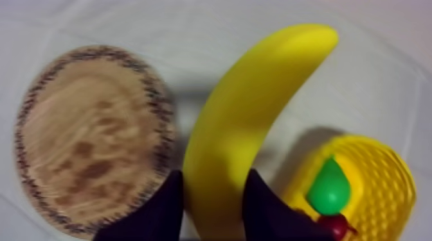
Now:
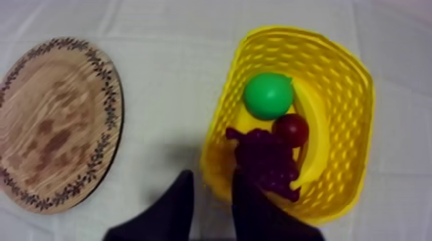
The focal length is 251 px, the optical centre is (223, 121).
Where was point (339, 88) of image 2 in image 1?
[383, 186]
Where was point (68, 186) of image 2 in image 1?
[105, 220]
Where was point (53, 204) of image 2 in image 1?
[85, 232]
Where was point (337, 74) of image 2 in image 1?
[388, 176]
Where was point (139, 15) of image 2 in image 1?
[208, 47]
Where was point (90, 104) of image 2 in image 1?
[139, 142]
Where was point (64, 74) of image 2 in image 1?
[112, 94]
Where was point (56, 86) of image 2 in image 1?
[101, 106]
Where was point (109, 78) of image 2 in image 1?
[166, 120]
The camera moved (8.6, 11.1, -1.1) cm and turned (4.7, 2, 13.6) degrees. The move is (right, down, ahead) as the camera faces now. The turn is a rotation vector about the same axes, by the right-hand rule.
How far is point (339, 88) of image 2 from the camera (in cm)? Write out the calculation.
In image 1: (383, 186)
Lens distortion: too large to triangulate
Depth ≈ 32.3 cm
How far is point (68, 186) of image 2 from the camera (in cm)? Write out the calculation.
In image 1: (105, 220)
Lens distortion: too large to triangulate
Depth ≈ 30.8 cm
